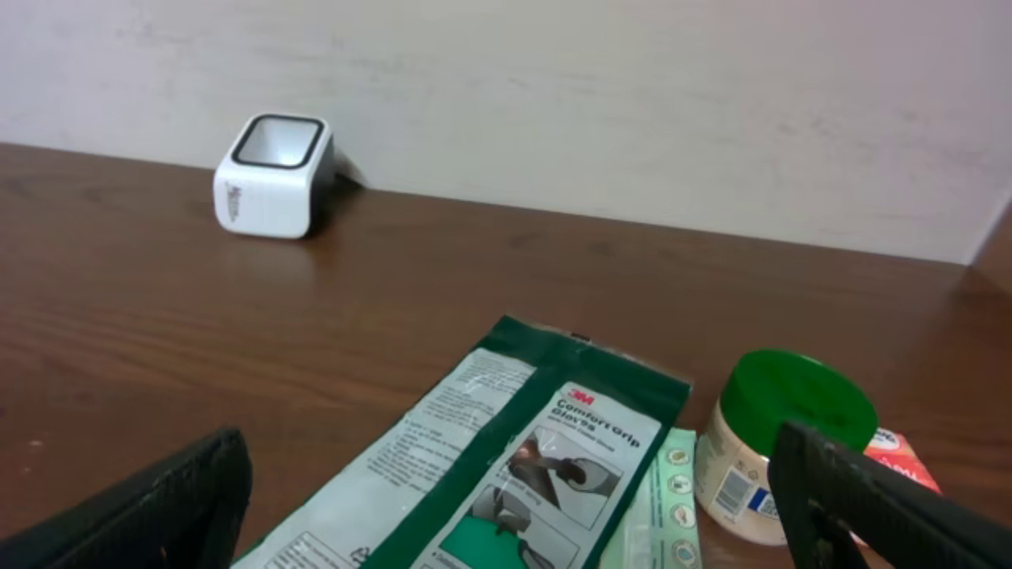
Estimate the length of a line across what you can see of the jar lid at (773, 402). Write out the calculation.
Actual size ≈ 6.8 cm
Edge pixels: (720, 405), (865, 398)
Apparent size = √((865 − 720)² + (405 − 398)²) = 145 px
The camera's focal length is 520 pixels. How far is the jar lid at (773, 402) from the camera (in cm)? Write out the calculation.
Distance from the camera = focal length × actual size / apparent size = 520 × 6.8 / 145 = 24.4 cm
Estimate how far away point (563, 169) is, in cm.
59.6
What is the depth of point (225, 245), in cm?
46.9
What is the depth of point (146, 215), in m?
0.501
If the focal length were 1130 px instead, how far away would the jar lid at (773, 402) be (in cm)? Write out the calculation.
Distance from the camera = focal length × actual size / apparent size = 1130 × 6.8 / 145 = 53.0 cm
